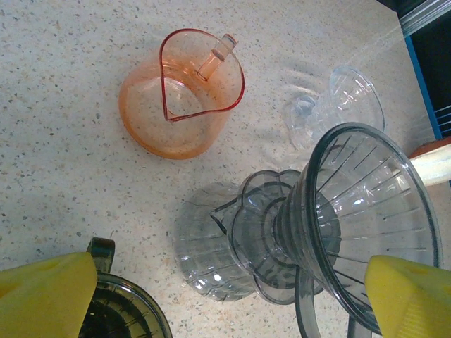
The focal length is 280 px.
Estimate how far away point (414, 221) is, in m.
0.17
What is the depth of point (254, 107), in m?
0.35
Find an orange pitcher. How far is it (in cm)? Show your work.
Location: (177, 98)
Endpoints: (150, 55), (222, 127)
Span in pixels = √((222 − 150)² + (127 − 55)²) = 102 px
Real span ≈ 10.9 cm
Distance = focal length × real span ÷ span in pixels = 280 × 10.9 ÷ 102 = 29.9 cm
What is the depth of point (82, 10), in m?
0.27
